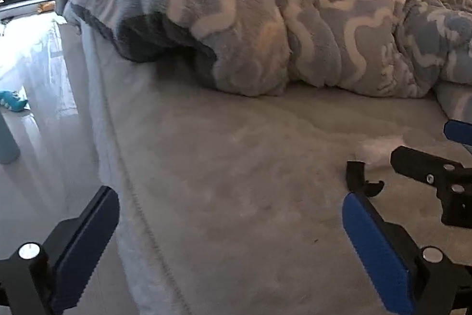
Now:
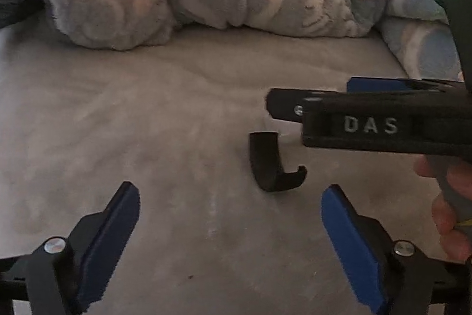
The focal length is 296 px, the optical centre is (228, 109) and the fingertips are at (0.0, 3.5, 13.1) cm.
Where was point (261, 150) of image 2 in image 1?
[354, 172]
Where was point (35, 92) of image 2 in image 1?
[192, 119]
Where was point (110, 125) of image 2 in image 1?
[257, 147]
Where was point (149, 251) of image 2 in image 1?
[287, 226]
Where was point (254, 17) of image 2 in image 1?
[344, 80]
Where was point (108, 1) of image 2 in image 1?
[255, 62]
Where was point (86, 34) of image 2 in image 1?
[230, 82]
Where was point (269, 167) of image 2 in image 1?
[359, 182]
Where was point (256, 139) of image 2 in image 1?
[350, 165]
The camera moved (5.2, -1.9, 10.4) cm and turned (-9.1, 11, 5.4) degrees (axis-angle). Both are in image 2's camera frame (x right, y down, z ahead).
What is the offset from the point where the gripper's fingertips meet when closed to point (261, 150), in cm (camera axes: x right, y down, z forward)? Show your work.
Match in image 1: (354, 172)
Lens distortion: too large to triangulate
Estimated depth ≈ 18.8 cm
Right of the camera = (x - centre x) * depth / focal length = (261 - 228) * 18.8 / 296 = 2.1 cm
Down from the camera = (y - centre y) * depth / focal length = (150 - 109) * 18.8 / 296 = 2.6 cm
From the fingertips = (right, down, depth) - fingertips = (2.1, 2.6, 18.8) - (0.0, 3.5, 13.1) = (2.1, -0.9, 5.7) cm
Between the fingers? no
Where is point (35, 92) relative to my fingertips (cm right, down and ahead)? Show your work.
Match in image 1: (192, 119)
Lens distortion: too large to triangulate
Estimated depth ≈ 19.5 cm
Right of the camera ≈ -15.0 cm
Down from the camera ≈ -1.3 cm
From the fingertips = (right, down, depth) - fingertips = (-15.0, -1.3, 19.5) - (0.0, 3.5, 13.1) = (-15.0, -4.8, 6.4) cm
Between the fingers? no
